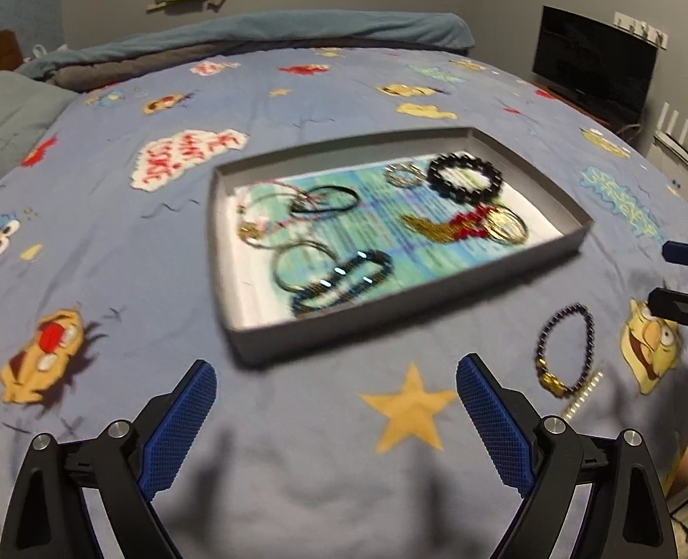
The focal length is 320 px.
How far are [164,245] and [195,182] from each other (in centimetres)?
9.5

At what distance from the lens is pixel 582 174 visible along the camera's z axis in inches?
13.66

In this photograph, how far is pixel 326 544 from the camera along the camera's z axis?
11.0 centimetres

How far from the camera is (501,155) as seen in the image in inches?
11.80

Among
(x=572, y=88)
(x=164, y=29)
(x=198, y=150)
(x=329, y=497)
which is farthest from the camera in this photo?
(x=164, y=29)

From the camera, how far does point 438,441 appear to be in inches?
5.75

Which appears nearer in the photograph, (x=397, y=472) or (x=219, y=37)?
(x=397, y=472)

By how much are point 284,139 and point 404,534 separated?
0.397 meters

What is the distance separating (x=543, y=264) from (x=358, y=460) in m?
0.200

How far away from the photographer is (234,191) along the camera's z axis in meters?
0.280

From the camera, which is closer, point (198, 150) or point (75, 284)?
point (75, 284)

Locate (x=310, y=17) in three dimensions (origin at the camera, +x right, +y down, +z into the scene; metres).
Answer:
(-0.115, -0.954, 0.864)

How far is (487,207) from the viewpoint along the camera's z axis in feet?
0.877

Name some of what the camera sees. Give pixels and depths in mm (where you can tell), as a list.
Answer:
- shallow grey tray (475, 276): 182 mm
- purple bead bracelet (564, 347)
- small gold bar (583, 393): 153 mm
- dark screen (590, 68)

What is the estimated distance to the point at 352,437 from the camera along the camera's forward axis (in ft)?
0.478

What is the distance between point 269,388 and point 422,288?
0.320ft

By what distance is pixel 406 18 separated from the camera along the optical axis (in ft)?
3.011

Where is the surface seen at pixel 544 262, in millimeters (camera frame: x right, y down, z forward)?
(157, -13, 213)
